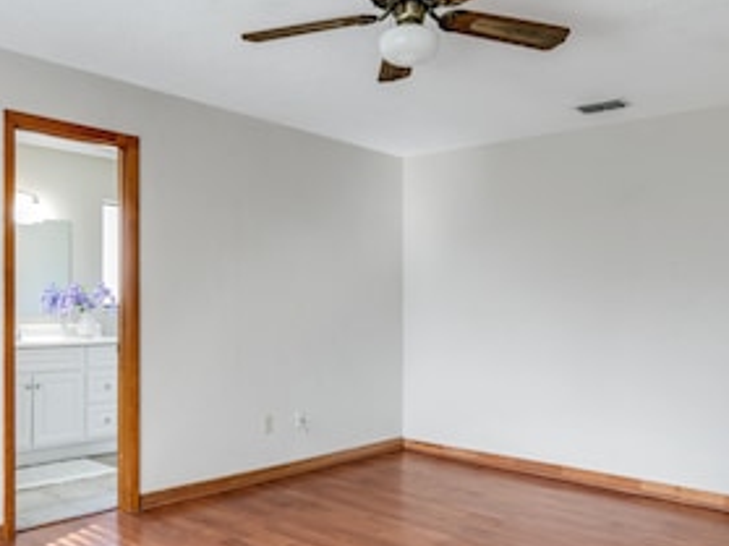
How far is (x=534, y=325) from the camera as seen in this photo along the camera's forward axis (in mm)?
5096

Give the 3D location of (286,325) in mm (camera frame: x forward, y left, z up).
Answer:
(4914, 555, -373)

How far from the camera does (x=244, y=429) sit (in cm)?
459

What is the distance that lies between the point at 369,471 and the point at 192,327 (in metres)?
1.69

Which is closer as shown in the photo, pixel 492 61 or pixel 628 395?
pixel 492 61

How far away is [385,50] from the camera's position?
8.32 feet

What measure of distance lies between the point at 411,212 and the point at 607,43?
8.67 ft

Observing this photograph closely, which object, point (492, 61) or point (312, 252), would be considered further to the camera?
point (312, 252)

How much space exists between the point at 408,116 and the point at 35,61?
7.31 feet

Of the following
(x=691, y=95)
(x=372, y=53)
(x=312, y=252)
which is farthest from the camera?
(x=312, y=252)

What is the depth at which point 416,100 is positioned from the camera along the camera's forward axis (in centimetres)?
433

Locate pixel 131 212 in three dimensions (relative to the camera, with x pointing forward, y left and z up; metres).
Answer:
(4.01, 1.33, 0.33)

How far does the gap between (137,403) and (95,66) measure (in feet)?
6.06

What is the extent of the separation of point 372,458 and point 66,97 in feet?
10.9

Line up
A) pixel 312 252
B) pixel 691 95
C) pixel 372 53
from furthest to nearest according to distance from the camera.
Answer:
pixel 312 252
pixel 691 95
pixel 372 53

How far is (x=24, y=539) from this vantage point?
3.41 meters

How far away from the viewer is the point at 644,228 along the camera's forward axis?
15.3 ft

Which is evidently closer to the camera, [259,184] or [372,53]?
[372,53]

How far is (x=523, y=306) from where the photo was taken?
516 cm

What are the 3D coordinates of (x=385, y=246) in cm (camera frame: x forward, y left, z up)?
(575, -15, 20)

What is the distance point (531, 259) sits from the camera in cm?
514

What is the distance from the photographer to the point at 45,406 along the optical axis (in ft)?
16.6

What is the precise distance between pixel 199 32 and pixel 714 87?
2.80m
